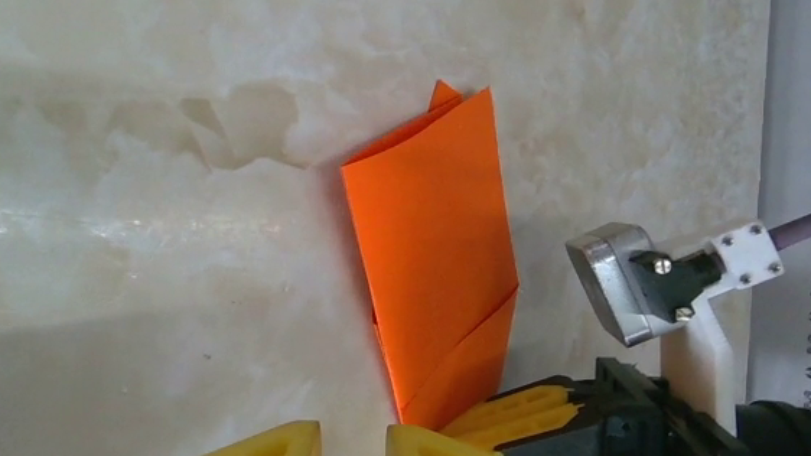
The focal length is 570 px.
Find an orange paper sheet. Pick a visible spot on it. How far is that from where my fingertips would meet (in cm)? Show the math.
Where the fingertips would meet: at (354, 451), depth ≈ 9.4 cm
Orange paper sheet: at (424, 188), depth ≈ 22.1 cm
Ahead = object depth - fingertip depth = 22.1 - 9.4 = 12.7 cm
Right of the fingertips ≈ 2.8 cm
Down from the fingertips ≈ -5.6 cm
Total distance = √(ahead² + right² + down²) = √(12.7² + 2.8² + (-5.6)²) = 14.2 cm
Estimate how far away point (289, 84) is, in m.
0.182
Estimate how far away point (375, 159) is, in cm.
20.0
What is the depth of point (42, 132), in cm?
13.6
